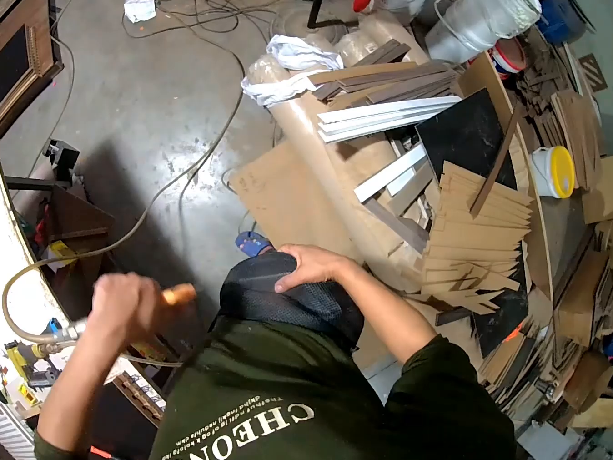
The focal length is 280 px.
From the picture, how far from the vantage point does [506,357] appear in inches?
58.81

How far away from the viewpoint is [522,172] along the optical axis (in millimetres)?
910

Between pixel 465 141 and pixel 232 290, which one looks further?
pixel 465 141

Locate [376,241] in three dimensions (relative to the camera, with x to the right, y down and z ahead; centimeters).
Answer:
(26.4, 4.3, 102.9)

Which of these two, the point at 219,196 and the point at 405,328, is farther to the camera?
the point at 219,196

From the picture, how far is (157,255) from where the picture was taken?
1166 mm

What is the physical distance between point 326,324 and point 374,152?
70.2 cm

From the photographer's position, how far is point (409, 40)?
3.397 ft

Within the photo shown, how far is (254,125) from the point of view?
119.9 cm

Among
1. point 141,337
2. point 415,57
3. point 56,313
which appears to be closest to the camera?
point 141,337

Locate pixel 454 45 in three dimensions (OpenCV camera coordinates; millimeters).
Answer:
(795, -919, 1061)

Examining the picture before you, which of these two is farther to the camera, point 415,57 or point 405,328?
point 415,57

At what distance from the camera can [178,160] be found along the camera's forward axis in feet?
3.831

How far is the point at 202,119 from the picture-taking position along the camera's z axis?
1.167 m

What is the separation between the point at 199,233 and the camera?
1.221 m

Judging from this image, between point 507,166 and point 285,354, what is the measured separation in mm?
1034

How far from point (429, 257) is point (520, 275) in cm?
63.7

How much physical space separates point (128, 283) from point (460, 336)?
1308 mm

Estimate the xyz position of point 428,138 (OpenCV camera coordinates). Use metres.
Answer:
(0.394, -0.283, 0.801)

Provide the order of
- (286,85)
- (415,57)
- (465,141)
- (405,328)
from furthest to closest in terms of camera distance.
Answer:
(415,57), (286,85), (465,141), (405,328)

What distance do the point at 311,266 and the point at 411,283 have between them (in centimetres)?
71.3

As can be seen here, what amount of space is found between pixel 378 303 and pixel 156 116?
50.22 inches

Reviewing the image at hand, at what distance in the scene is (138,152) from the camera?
111.7cm
